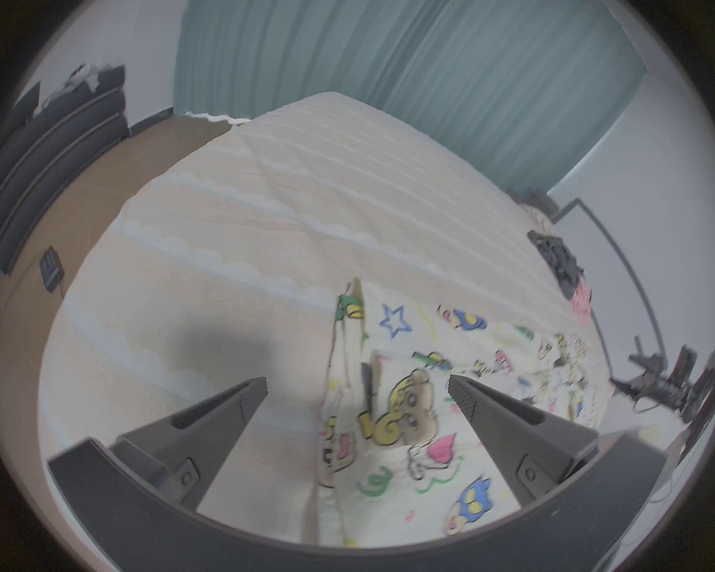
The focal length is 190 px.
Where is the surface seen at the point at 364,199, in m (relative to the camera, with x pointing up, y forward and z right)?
(0.106, 0.222, 0.010)

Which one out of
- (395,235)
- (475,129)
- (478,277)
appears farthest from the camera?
(475,129)

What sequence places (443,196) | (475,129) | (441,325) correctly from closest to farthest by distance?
(441,325) < (443,196) < (475,129)

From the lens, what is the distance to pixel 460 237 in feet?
0.91

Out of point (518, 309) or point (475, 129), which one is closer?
point (518, 309)

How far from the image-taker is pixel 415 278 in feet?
0.60

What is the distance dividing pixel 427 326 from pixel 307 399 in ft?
0.32

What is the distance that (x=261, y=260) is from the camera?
13.0 centimetres

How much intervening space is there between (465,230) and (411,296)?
0.733ft

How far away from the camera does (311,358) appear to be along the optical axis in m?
0.11

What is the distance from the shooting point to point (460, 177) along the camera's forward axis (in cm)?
53.9

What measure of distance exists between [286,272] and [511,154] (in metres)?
1.90

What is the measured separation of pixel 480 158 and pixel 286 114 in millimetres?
1545

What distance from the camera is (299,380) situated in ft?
0.33

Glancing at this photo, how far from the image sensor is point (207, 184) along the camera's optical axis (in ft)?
0.47

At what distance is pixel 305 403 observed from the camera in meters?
0.10

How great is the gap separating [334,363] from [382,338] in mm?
34

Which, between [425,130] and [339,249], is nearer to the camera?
[339,249]

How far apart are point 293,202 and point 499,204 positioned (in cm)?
83.9

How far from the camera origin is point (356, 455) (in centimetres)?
8.4

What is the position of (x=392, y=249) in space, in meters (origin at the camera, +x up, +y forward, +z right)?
(0.037, 0.192, 0.037)

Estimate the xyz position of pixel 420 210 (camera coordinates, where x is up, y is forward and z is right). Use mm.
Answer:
(111, 267, 96)
